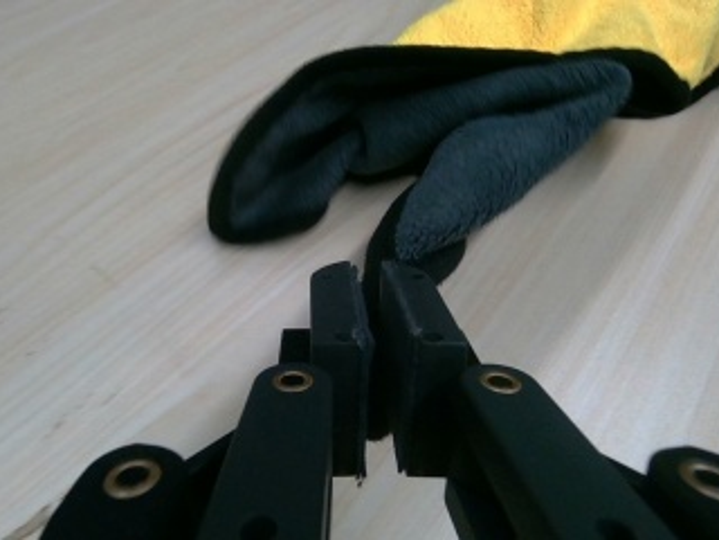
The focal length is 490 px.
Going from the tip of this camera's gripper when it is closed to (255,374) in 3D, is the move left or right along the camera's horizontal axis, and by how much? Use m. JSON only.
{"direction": "left", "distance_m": 0.042}

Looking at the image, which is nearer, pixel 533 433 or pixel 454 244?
pixel 533 433

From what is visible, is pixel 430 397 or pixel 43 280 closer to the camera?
pixel 430 397

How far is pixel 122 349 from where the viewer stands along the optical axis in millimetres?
188

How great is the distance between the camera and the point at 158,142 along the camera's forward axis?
0.838 feet

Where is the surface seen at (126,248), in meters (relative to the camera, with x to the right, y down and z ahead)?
(-0.106, -0.010, 0.215)

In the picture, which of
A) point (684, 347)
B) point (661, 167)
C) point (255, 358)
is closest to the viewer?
point (255, 358)

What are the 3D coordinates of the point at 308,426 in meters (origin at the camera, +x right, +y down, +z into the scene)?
(-0.007, 0.020, 0.063)

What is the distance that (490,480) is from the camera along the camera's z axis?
0.063 m

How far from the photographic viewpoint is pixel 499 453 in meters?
0.061

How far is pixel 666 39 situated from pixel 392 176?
14.9 centimetres

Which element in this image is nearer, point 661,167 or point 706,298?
point 706,298

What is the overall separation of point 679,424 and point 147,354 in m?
0.207

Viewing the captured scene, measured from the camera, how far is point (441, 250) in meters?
0.212

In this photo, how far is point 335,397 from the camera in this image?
3.17 inches

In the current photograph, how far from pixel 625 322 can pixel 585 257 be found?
0.035 metres

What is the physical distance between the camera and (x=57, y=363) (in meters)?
0.182

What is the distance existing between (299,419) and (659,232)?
244 millimetres

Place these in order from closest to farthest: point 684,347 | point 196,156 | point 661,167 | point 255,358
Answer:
point 255,358
point 684,347
point 196,156
point 661,167

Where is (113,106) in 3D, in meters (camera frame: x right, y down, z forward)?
(-0.142, -0.094, 0.270)

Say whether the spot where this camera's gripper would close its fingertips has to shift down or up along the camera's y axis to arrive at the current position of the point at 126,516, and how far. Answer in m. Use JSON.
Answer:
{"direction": "down", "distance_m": 0.019}

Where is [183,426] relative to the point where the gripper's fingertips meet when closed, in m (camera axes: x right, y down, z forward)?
(-0.066, 0.049, 0.059)

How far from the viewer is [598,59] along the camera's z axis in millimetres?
215

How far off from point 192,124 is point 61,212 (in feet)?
0.277

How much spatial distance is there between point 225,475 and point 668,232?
0.854ft

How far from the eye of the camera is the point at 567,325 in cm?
21.4

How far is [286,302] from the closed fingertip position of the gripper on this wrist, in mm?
99
